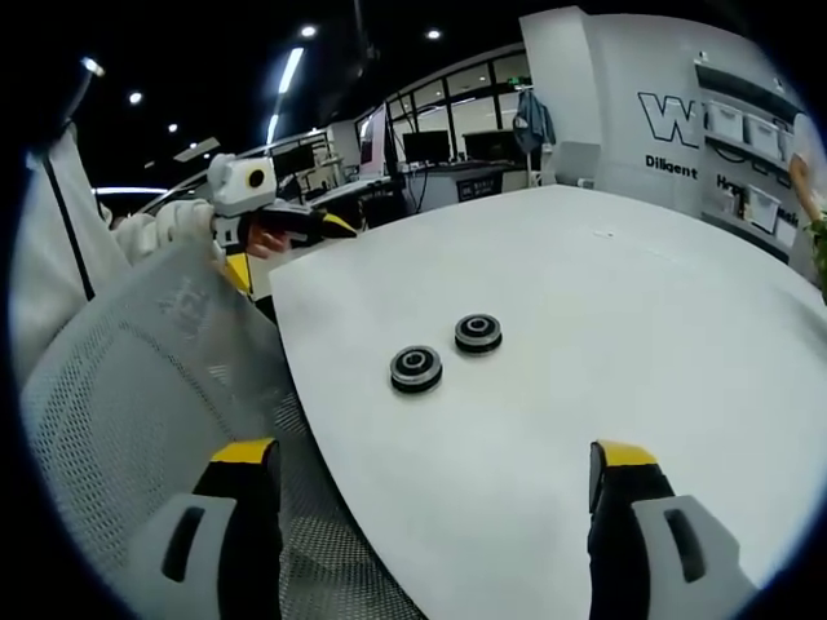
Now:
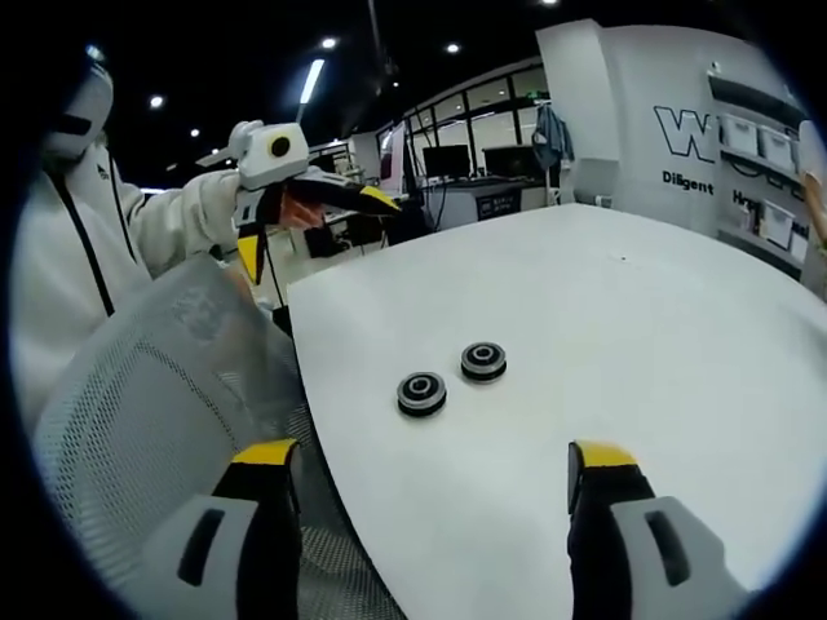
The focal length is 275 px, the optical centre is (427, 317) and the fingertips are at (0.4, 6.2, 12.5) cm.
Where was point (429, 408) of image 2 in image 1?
[424, 384]
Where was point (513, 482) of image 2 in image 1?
[518, 459]
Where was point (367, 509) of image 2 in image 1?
[362, 494]
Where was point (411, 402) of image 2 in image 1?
[405, 378]
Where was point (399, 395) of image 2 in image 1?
[392, 371]
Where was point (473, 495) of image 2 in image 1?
[477, 474]
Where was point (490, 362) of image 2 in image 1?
[485, 334]
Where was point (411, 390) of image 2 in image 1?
[405, 365]
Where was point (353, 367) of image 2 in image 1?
[341, 347]
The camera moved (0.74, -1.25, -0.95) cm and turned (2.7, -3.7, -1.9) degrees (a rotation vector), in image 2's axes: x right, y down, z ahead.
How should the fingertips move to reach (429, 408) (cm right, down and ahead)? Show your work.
Match in image 1: (424, 384)
Lens distortion: small
Corrected for the turn = (424, 384) rotated by (-2.7, 3.7, 1.9) degrees = (439, 398)
Shift in x = 439 - 429 = 10 px
Pixels from centre = 439 - 427 = 12 px
Depth = (focal length * move right - pixels from centre * move ahead) / shift = (275 * 0.74 - 12 * (-0.95)) / 10 = (203.5 - (-11.4)) / 10 = 214.9 / 10 = 21.5 cm
Right of the camera ~ 0.2 cm
Down from the camera ~ 7.4 cm
Offset = (right, down, depth) - fingertips = (0.2, 7.4, 21.5) - (0.4, 6.2, 12.5) = (-0.2, 1.2, 9.0) cm
Would the fingertips close on that exact spot? no
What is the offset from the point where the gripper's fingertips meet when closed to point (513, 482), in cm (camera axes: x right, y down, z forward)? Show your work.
Match in image 1: (518, 459)
Lens distortion: too large to triangulate
Estimated depth ~ 15.7 cm
Right of the camera ~ 5.9 cm
Down from the camera ~ 11.3 cm
Offset = (right, down, depth) - fingertips = (5.9, 11.3, 15.7) - (0.4, 6.2, 12.5) = (5.5, 5.1, 3.2) cm
Would the fingertips close on that exact spot? no
